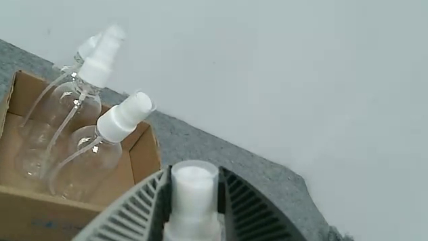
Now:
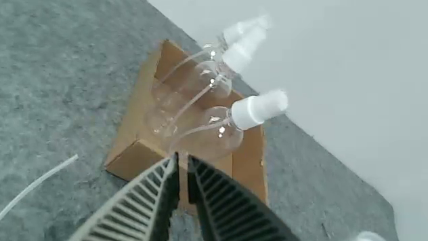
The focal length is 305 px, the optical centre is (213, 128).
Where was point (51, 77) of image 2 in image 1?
out of view
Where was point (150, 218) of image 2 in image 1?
on the gripper
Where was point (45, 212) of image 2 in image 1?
out of view
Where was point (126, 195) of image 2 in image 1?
on the gripper
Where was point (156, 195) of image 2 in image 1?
on the gripper
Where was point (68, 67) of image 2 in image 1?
out of view
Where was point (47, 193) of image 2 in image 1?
out of view
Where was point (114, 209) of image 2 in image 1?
on the gripper
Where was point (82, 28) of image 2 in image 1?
out of view
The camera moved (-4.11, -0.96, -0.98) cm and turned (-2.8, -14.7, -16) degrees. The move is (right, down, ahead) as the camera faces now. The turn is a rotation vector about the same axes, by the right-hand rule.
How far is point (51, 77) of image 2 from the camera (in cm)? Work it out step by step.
Match in image 1: out of view, so can't triangulate
Estimated depth ~ 32.3 cm
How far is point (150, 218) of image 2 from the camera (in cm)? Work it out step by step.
Match in image 1: it moves with the camera, so can't triangulate
Estimated depth ~ 9.3 cm
